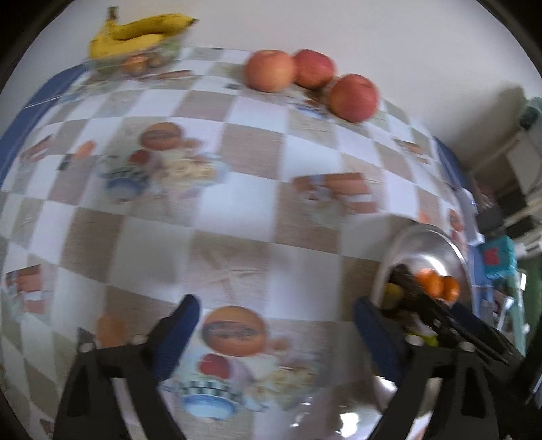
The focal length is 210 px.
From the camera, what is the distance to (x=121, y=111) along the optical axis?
0.581 ft

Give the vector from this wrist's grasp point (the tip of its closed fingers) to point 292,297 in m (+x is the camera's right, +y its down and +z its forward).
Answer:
(0.015, 0.014, 0.038)

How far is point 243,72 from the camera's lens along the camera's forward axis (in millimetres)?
257

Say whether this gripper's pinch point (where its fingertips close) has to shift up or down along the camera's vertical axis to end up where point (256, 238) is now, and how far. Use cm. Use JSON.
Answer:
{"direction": "up", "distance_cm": 3.4}

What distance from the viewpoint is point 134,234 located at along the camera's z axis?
0.15 meters

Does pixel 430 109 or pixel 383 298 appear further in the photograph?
pixel 430 109

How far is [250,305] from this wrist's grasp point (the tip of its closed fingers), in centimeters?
3.7

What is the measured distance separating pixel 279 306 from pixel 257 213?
0.271 feet

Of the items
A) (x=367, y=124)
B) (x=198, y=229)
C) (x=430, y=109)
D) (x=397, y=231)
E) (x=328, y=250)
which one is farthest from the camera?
(x=430, y=109)

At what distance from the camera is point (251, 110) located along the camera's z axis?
21.8 centimetres

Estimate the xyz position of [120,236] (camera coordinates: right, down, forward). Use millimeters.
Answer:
(-133, -2, 144)

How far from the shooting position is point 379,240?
211mm

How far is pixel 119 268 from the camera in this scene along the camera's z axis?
136 mm

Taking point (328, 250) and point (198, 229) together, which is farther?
point (328, 250)

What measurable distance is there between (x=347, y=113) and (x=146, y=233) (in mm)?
293

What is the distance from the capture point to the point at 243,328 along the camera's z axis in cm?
15.0

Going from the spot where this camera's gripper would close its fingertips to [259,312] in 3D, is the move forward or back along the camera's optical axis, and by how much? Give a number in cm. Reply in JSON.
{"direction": "forward", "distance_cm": 2.7}

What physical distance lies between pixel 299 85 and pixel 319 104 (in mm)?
55

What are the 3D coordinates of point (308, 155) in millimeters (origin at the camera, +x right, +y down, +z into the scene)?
(37, -91, 214)

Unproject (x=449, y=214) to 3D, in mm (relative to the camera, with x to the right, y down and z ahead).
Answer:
(299, -40, 262)

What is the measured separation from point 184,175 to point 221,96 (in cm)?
13.1

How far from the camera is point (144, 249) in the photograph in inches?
5.81

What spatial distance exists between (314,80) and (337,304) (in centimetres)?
31.9

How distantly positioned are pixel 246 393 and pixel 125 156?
25.0 cm

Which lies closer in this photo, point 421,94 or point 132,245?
point 132,245

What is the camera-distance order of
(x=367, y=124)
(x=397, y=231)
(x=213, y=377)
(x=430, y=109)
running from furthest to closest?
(x=430, y=109) → (x=367, y=124) → (x=397, y=231) → (x=213, y=377)

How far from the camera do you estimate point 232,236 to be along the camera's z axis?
17.1cm
